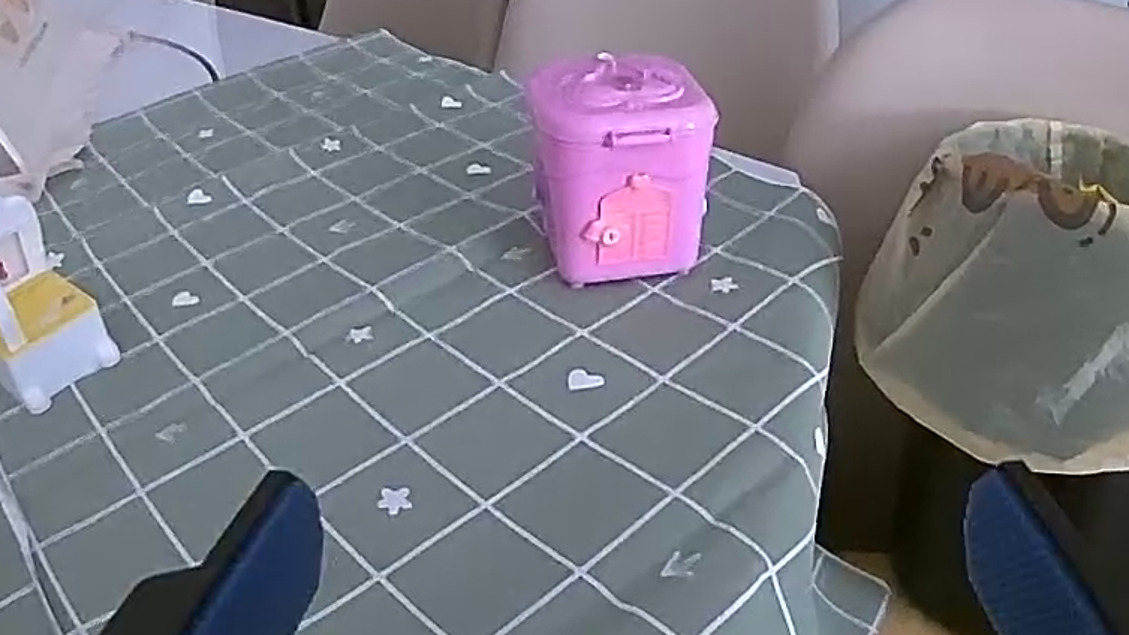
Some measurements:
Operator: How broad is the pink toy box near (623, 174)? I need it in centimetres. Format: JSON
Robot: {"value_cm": 8.0}
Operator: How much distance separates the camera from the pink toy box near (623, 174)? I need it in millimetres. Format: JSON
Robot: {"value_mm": 414}
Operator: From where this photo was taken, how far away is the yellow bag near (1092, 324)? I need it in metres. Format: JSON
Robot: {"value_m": 0.374}
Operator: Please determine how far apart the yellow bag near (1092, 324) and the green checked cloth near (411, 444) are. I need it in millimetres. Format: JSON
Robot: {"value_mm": 296}
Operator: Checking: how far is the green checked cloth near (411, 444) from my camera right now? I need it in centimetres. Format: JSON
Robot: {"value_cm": 35.0}
